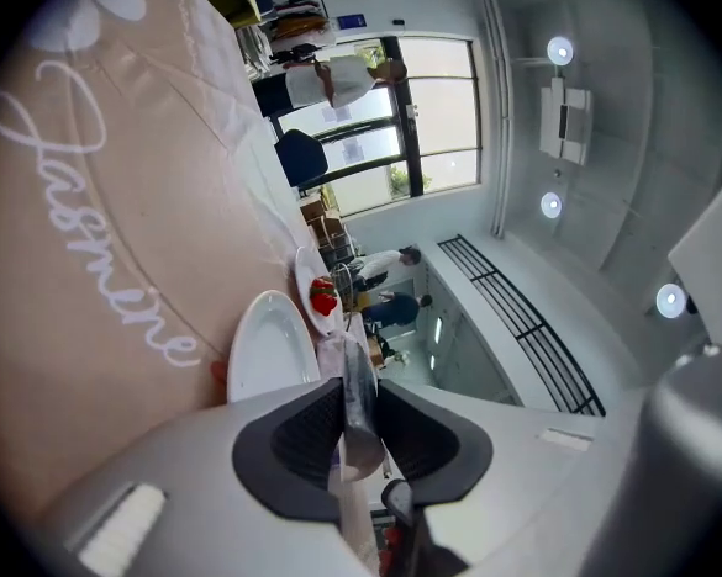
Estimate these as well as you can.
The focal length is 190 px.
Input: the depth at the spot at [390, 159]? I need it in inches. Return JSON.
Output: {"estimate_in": 131.4}
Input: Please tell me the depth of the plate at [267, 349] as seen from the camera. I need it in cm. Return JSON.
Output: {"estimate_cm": 13.3}
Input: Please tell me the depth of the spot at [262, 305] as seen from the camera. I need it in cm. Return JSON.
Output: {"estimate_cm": 13.1}
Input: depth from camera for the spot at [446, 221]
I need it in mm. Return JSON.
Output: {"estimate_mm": 4220}
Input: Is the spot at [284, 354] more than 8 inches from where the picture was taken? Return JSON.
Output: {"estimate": false}
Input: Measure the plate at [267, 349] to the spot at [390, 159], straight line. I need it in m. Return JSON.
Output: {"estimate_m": 4.231}
